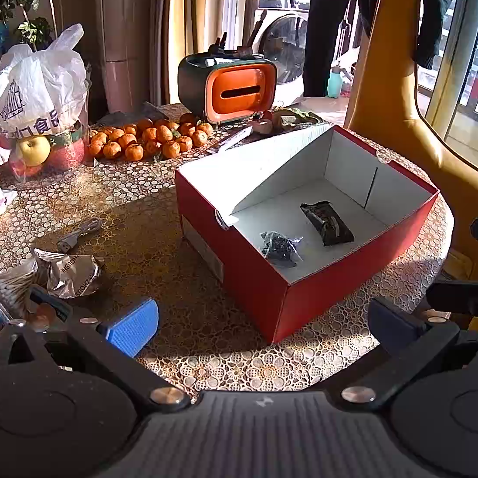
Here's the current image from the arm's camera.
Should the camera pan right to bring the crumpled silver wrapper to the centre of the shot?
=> no
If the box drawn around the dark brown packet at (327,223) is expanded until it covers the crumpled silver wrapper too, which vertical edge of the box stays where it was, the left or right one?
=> right
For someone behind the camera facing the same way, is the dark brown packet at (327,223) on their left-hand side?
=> no
